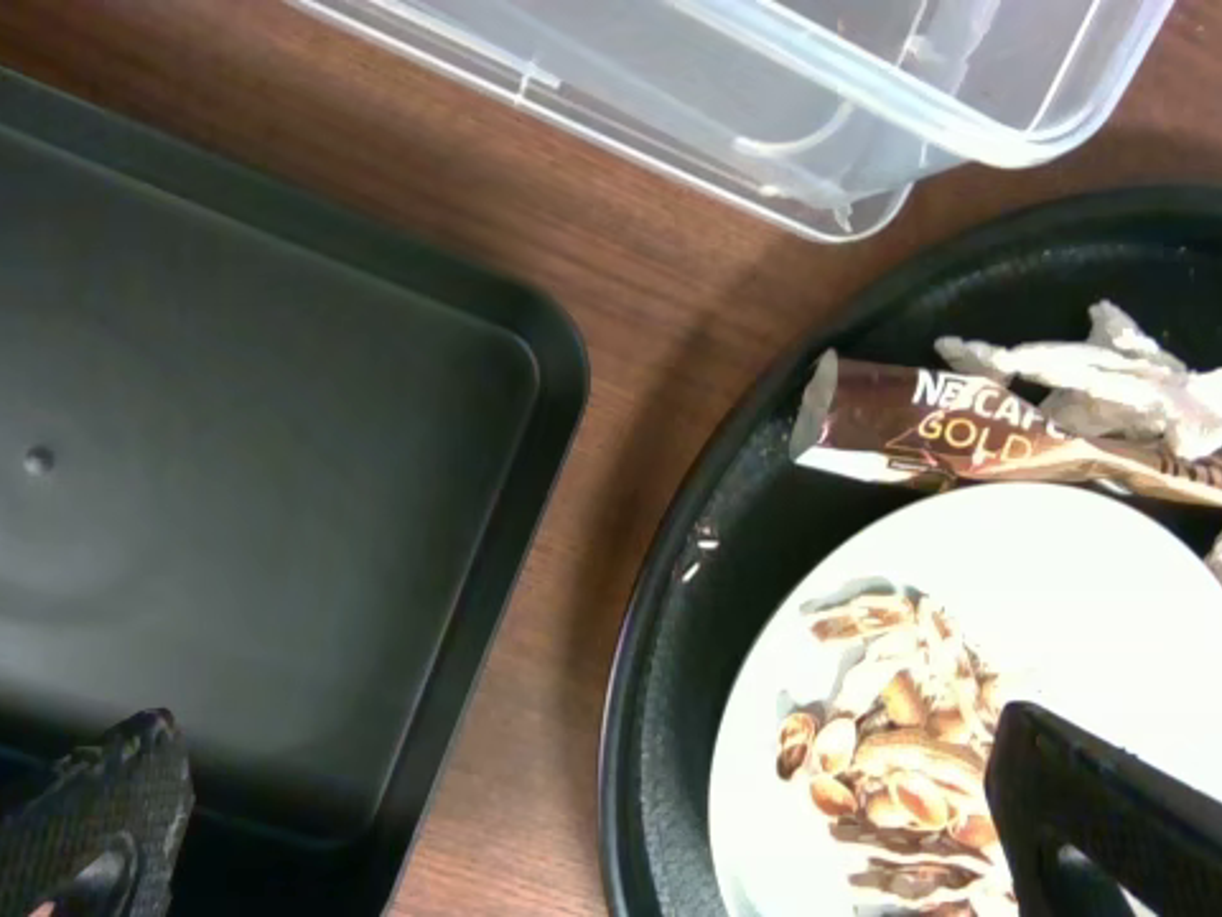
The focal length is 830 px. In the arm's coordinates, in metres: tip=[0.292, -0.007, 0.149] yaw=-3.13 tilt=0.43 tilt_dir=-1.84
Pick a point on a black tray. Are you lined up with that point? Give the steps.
Black tray: pixel (1207, 255)
Going straight down, the gripper lands at: (529, 552)
Gap right in the image ~ 0.229 m
Gap up in the image ~ 0.095 m
Image right, in the arm's axes = (cos(yaw), sin(yaw)) = (cos(-3.13), sin(-3.13)) = (-1.000, -0.012)
Image up, in the arm's axes = (-sin(yaw), cos(yaw)) = (0.012, -1.000)
Move = gap right * image right + gap up * image up = 0.229 * (-1.000, -0.012) + 0.095 * (0.012, -1.000) = (-0.228, -0.098) m
Goal = tip + move = (0.292, -0.007) + (-0.228, -0.098) = (0.064, -0.105) m
Length of the move = sqrt((-0.228)**2 + (-0.098)**2) = 0.248 m
Lined up (within 0.02 m)? 0.248 >= 0.02, so no
